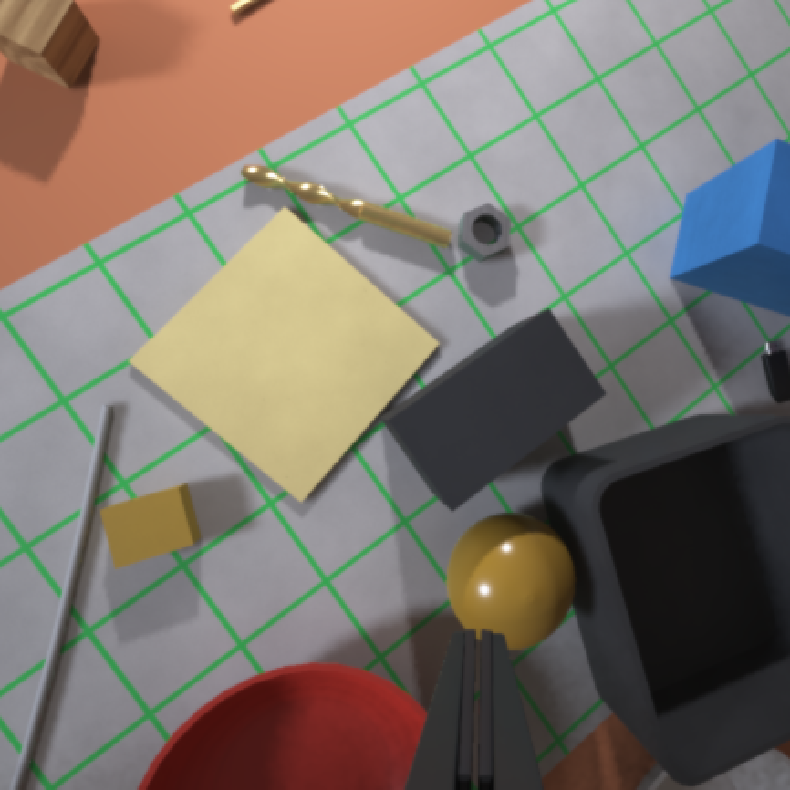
Relative to the jaws and in their own frame, the nut located at <493, 221> is 4 mm to the right, 76 mm up and 233 mm forward.
The block located at <493, 407> sits 259 mm from the camera.
The planar move that aligns the end effector with the drill bit located at <351, 207> is 69 mm to the left and 83 mm up.
Measured from the fingertips, the block located at <150, 526> is 212 mm away.
